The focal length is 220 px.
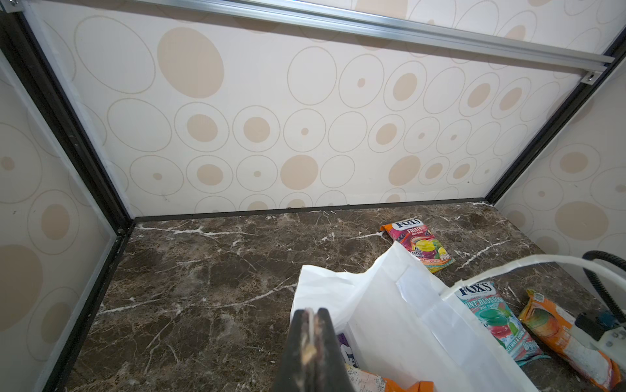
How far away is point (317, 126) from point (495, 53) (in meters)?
0.408

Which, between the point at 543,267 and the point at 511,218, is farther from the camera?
the point at 511,218

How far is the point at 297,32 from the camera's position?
39.3 centimetres

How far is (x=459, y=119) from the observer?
23.67 inches

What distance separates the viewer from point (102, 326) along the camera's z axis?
363 millimetres

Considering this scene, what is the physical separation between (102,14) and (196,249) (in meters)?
0.403

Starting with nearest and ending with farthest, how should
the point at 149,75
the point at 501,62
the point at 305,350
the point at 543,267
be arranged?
1. the point at 305,350
2. the point at 149,75
3. the point at 501,62
4. the point at 543,267

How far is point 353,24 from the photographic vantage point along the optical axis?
0.377m

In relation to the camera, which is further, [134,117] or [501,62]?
[501,62]

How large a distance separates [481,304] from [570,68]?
0.623 meters

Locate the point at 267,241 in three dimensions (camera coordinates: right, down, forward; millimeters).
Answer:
(-103, 104, 533)

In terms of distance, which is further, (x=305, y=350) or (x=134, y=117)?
(x=134, y=117)

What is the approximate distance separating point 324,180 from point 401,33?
35.3 cm

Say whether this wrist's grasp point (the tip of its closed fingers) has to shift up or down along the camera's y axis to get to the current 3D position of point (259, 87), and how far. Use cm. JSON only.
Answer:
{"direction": "up", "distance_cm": 25.4}

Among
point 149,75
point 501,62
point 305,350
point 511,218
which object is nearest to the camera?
point 305,350

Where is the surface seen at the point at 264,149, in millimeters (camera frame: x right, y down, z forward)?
(-110, -104, 525)

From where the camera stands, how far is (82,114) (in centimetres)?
39.5

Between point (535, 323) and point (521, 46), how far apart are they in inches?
21.67

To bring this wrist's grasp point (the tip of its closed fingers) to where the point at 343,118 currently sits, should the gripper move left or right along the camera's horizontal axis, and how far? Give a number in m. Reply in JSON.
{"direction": "right", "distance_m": 0.081}

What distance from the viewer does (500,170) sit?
0.771m

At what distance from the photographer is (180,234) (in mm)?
511

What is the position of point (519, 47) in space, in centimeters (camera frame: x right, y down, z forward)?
(45.7, -30.3, 47.5)

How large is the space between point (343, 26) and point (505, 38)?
0.369 metres

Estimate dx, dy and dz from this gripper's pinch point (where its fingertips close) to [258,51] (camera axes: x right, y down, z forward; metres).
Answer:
(-0.094, -0.296, 0.304)

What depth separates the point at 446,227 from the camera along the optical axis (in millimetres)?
665

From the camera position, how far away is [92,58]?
35.1cm

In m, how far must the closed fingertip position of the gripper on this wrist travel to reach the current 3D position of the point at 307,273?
0.099
